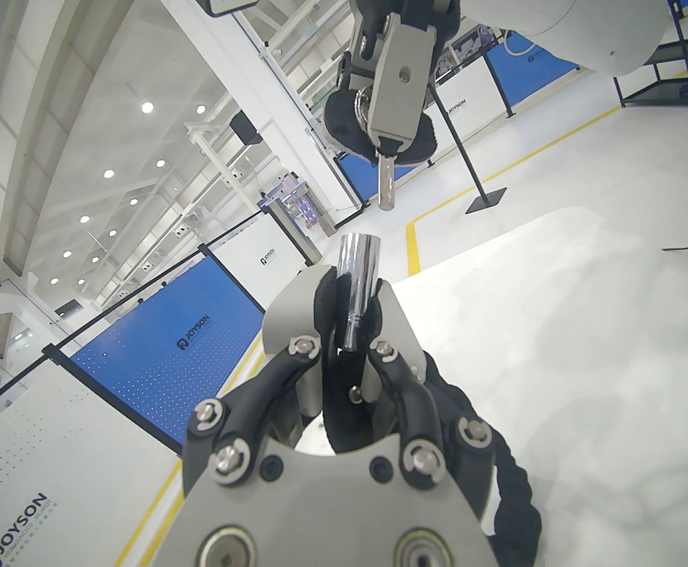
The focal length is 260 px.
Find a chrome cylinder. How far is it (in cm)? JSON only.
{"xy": [359, 251], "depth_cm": 11.8}
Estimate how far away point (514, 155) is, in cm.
262.2
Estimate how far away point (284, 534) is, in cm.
4.9
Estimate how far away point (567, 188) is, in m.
1.618
